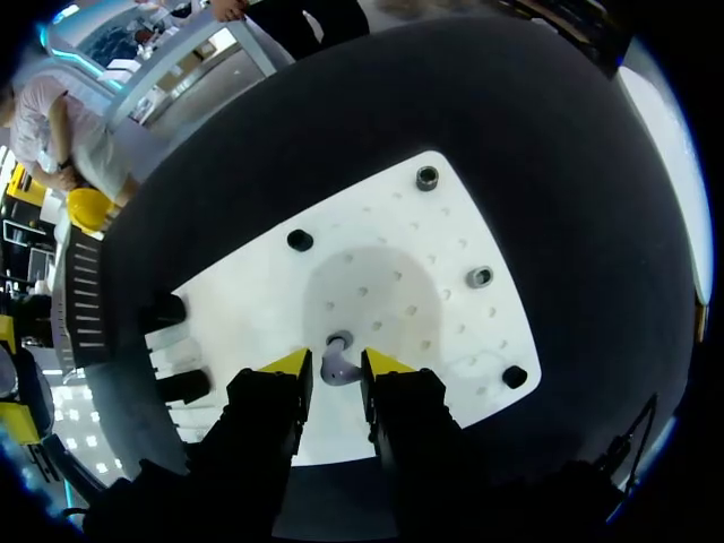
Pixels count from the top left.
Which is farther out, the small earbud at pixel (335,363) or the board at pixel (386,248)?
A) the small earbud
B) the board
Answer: B) the board
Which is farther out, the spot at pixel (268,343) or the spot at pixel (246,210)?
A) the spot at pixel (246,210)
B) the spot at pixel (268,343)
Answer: A) the spot at pixel (246,210)
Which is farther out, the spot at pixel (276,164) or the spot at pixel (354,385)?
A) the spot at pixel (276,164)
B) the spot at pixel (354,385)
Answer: A) the spot at pixel (276,164)
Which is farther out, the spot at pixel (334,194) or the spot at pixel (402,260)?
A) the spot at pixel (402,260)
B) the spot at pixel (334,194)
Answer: B) the spot at pixel (334,194)
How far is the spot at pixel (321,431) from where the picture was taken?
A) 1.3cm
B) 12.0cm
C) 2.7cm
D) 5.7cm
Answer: B) 12.0cm
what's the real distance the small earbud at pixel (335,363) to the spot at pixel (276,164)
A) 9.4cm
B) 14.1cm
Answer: B) 14.1cm
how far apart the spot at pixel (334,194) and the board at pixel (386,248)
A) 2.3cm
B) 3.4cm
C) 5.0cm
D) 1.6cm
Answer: C) 5.0cm
